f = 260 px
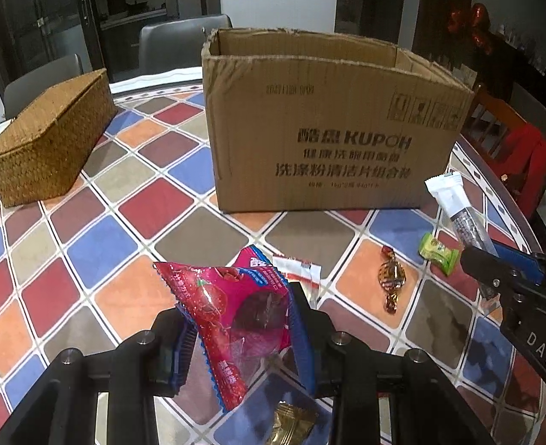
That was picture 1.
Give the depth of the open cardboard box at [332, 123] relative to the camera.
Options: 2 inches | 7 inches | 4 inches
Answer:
7 inches
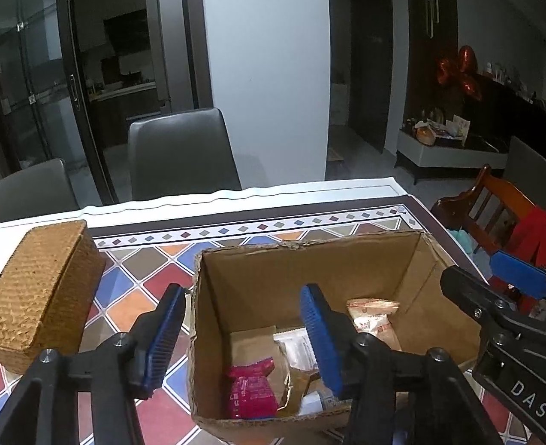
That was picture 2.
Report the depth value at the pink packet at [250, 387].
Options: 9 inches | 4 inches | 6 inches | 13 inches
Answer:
9 inches
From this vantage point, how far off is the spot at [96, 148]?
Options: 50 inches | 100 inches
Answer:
50 inches
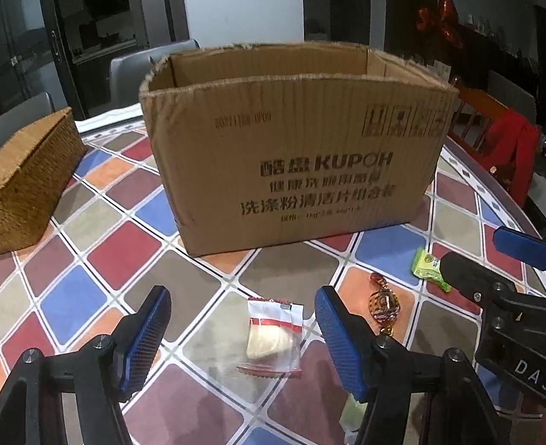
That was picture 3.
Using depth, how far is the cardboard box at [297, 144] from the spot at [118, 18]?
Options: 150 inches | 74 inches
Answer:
150 inches
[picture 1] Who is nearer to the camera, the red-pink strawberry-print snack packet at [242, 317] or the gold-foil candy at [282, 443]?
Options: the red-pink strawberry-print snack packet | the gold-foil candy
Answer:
the red-pink strawberry-print snack packet
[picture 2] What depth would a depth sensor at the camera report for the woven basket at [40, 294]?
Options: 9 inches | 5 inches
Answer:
9 inches
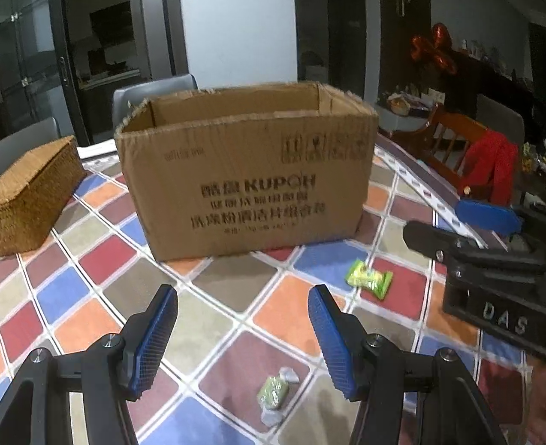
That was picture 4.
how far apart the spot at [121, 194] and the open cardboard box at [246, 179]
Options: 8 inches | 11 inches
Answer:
11 inches
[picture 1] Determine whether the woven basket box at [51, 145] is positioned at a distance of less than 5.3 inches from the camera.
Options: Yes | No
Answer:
No
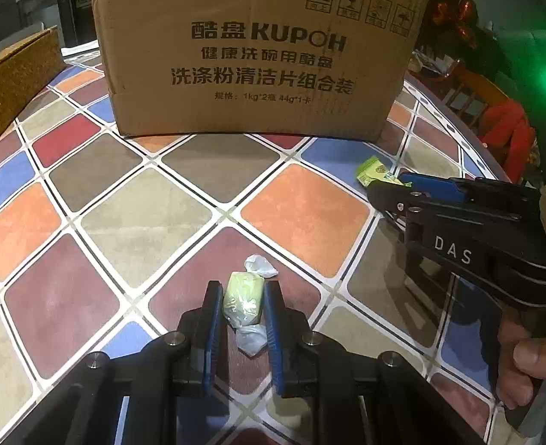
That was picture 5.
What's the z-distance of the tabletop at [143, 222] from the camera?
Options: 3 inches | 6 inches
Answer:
6 inches
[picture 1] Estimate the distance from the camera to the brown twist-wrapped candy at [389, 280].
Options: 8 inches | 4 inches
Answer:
8 inches
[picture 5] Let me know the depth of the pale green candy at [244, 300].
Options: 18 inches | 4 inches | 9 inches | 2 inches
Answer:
4 inches
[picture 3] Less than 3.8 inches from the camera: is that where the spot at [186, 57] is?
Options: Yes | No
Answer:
No
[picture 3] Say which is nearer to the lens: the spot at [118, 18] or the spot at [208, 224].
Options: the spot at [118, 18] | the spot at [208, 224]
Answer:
the spot at [208, 224]
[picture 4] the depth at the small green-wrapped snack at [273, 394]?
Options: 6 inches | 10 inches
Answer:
6 inches
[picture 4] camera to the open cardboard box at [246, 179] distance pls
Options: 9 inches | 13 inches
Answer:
9 inches
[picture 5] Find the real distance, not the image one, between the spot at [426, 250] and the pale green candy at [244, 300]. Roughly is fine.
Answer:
3 inches
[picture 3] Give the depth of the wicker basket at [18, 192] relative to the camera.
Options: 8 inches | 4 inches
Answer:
8 inches
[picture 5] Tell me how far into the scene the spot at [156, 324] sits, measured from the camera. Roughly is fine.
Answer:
4 inches
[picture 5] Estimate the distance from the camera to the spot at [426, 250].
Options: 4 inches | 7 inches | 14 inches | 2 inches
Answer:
4 inches
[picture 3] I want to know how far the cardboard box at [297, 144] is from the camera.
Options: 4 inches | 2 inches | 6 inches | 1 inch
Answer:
6 inches
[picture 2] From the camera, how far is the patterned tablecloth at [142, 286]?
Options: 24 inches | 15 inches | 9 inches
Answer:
15 inches
